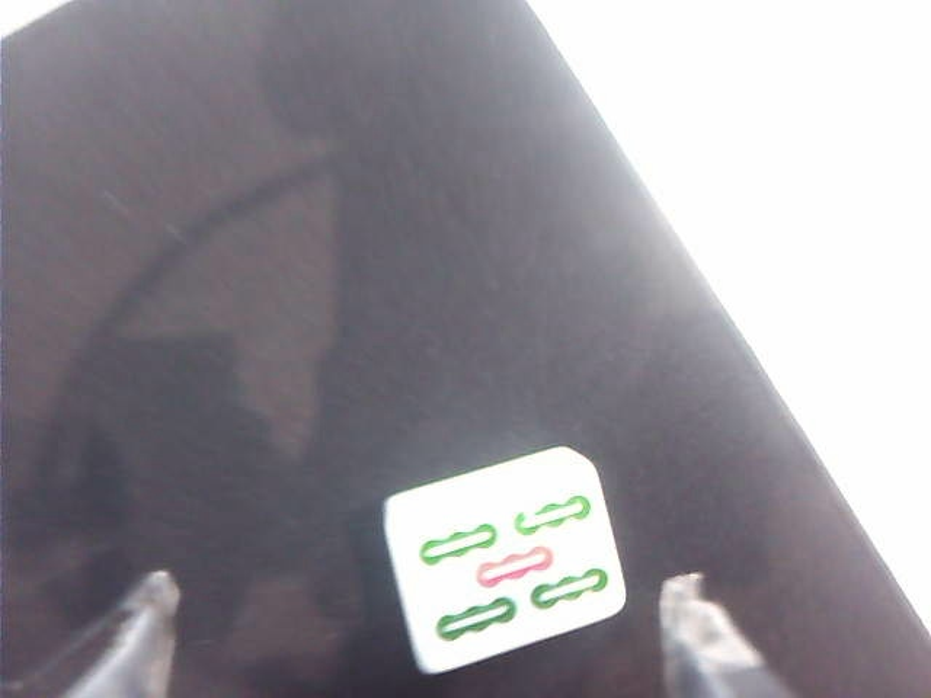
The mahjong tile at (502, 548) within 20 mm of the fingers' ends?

no

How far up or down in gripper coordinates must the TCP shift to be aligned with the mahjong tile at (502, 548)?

down 22 mm

